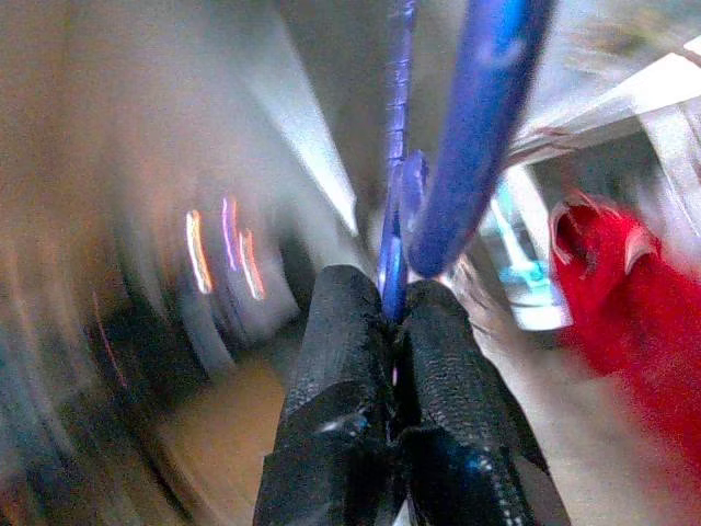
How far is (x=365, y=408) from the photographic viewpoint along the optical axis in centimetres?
5.8

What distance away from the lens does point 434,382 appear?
2.50 inches

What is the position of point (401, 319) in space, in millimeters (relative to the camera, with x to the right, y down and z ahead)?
(10, 12, 82)

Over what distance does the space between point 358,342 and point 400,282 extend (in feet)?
0.063

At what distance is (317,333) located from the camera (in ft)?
0.240

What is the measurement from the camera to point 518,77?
0.177 feet

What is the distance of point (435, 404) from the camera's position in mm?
61

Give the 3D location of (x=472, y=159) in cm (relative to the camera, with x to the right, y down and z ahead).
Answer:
(1.6, -1.3, 5.9)

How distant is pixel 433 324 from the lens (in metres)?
0.075

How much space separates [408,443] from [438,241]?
0.029m

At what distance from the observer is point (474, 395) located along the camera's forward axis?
6.2 cm

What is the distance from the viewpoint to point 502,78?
0.054 m

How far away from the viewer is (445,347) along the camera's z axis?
0.069 meters

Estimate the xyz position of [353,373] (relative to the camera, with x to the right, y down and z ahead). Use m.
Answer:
(0.000, 0.016, 0.062)

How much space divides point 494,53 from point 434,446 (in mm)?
51
